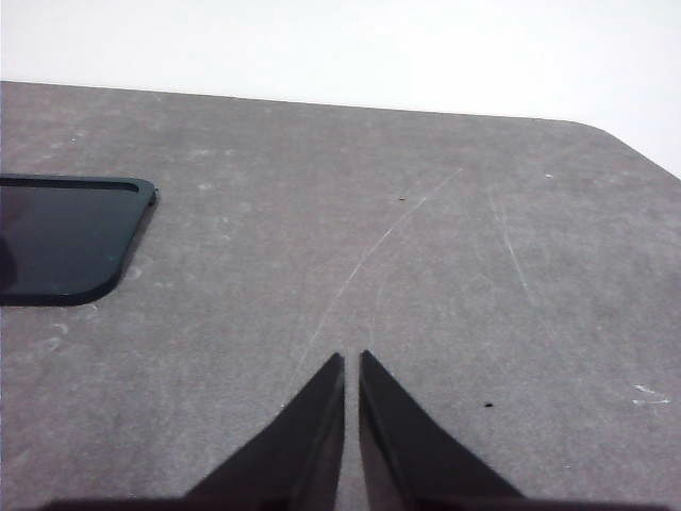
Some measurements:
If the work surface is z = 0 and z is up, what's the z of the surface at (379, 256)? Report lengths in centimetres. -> 0.0 cm
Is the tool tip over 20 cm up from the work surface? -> no
